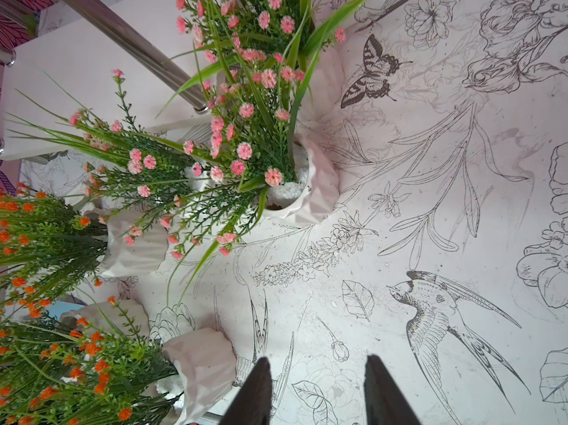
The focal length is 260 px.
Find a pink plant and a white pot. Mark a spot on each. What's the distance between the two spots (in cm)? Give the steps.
Pink plant: at (273, 177), depth ≈ 17.5 cm
White pot: at (309, 209), depth ≈ 27.2 cm
Difference across the image ≈ 2.6 cm
Depth difference = 27.2 − 17.5 = 9.7 cm
Straight-line distance = √(difference across the image² + depth difference²) = √(2.6² + 9.7²) = 10.0 cm
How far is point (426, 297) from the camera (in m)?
0.279
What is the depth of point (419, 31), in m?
0.308
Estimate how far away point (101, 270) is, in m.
0.341
